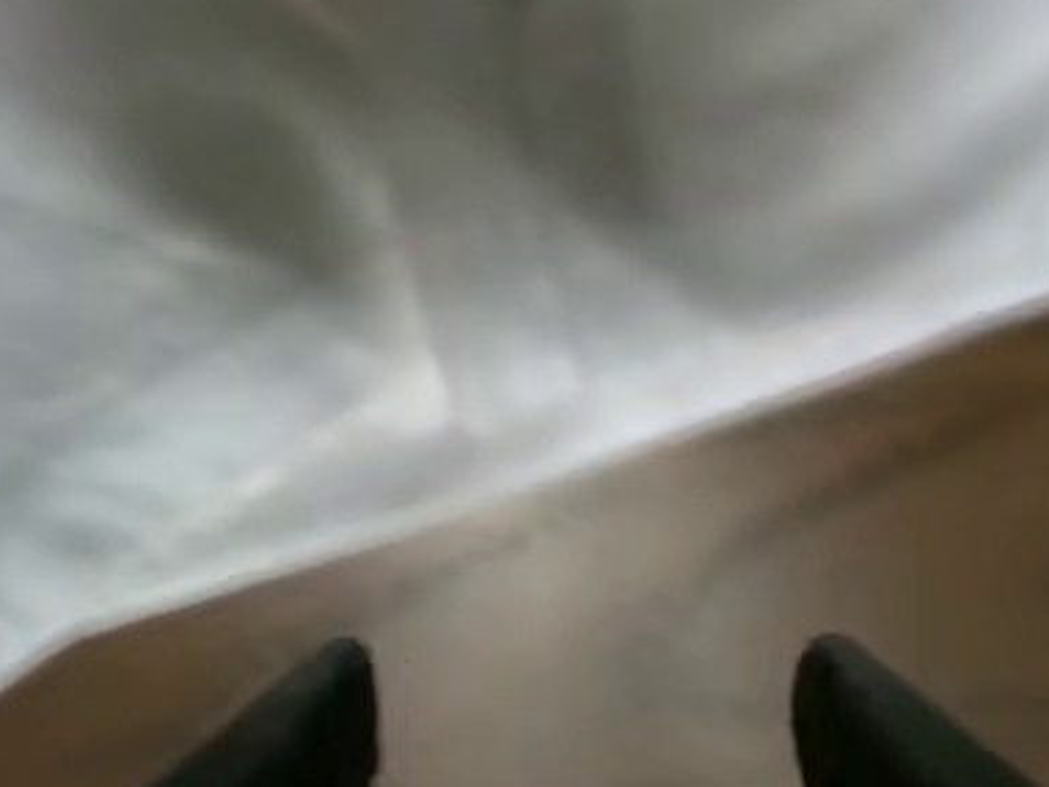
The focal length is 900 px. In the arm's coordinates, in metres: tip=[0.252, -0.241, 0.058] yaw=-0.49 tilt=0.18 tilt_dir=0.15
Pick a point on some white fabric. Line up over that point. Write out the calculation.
White fabric: at (389, 199)
Spot straight below the gripper: (529, 431)
Gap right in the picture ~ -0.021 m
Gap up in the picture ~ 0.041 m
Picture right, in the arm's axes = (cos(yaw), sin(yaw)) = (cos(-0.49), sin(-0.49)) = (0.882, -0.471)
Picture up, in the arm's axes = (-sin(yaw), cos(yaw)) = (0.471, 0.882)
Move = gap right * picture right + gap up * picture up = -0.021 * (0.882, -0.471) + 0.041 * (0.471, 0.882) = (0.001, 0.046) m
Goal = tip + move = (0.252, -0.241) + (0.001, 0.046) = (0.253, -0.195) m
Length of the move = sqrt(0.001**2 + 0.046**2) = 0.046 m
Lined up before moving (within 0.02 m)? 0.046 >= 0.02, so no
